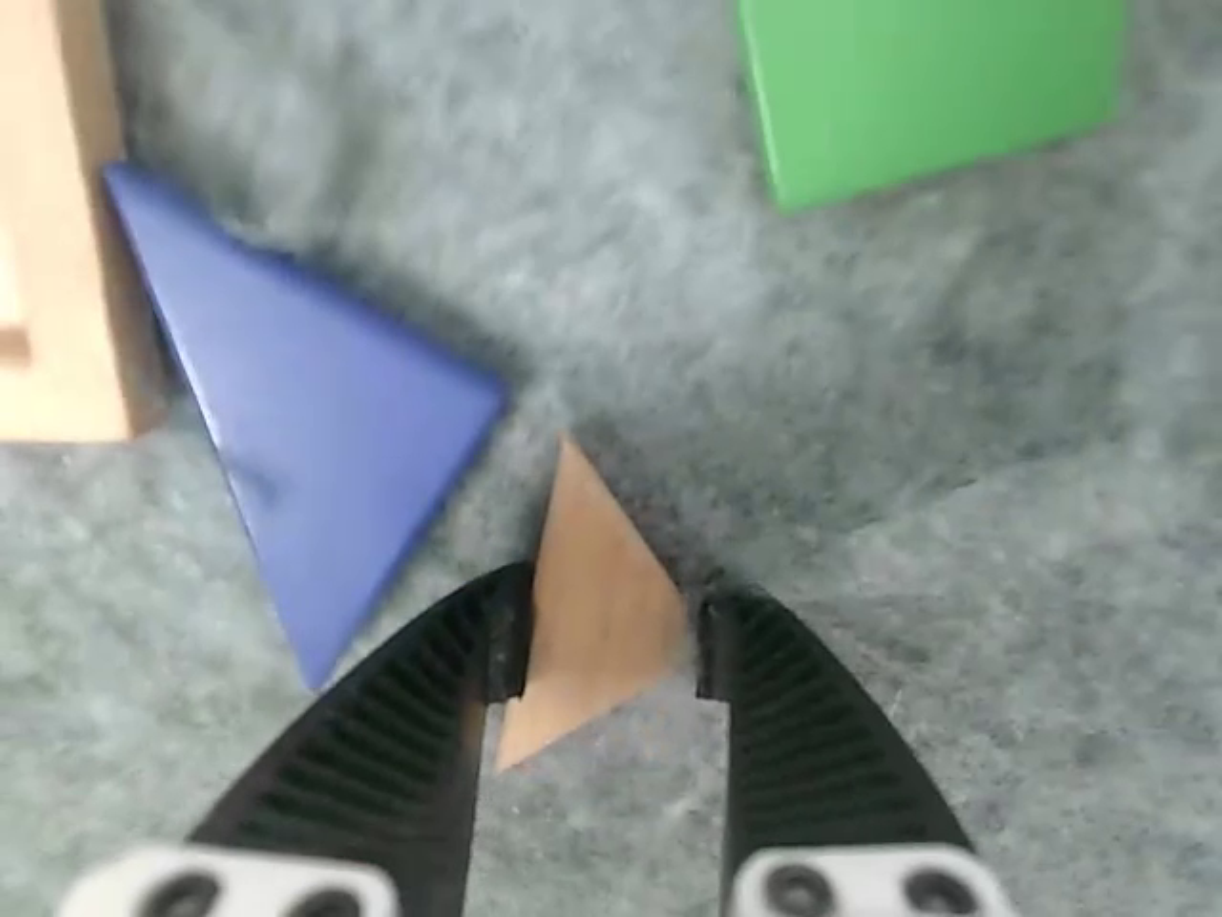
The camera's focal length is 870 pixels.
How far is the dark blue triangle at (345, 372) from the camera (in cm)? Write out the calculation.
True size ≈ 2.8 cm
Edges: (206, 428), (430, 339)
Size in pixels = sqrt((430 - 206)^2 + (428 - 339)^2) = 241 px
Distance = focal length * true size / size in pixels = 870 * 2.8 / 241 = 10.1 cm
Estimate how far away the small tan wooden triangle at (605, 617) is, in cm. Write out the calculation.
True size ≈ 2.1 cm
Edges: (532, 602), (686, 634)
Size in pixels = sqrt((686 - 532)^2 + (634 - 602)^2) = 157 px
Distance = focal length * true size / size in pixels = 870 * 2.1 / 157 = 11.6 cm
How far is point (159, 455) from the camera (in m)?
0.111
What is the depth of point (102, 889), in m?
0.069
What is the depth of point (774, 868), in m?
0.073
